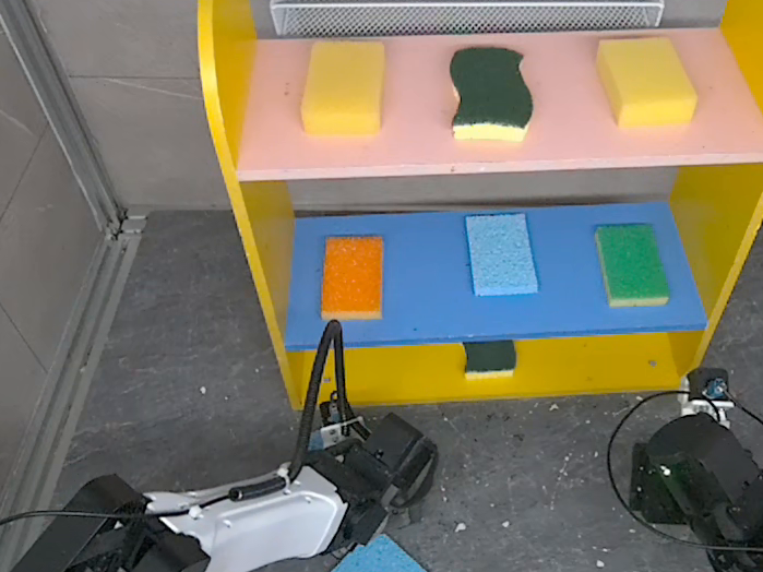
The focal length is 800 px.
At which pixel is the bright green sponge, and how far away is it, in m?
(633, 271), 0.944 m
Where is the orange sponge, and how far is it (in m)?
(353, 267), 0.947 m
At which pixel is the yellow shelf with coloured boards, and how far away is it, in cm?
(502, 216), 100.8 cm
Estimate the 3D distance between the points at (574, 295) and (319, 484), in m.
0.412
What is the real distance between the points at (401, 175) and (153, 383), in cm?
52.8
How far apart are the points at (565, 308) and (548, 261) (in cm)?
6.8
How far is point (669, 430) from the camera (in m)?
0.656
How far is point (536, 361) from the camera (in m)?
1.037
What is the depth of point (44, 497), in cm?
95.8
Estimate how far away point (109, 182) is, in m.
1.214
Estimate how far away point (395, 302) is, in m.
0.936
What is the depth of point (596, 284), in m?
0.952
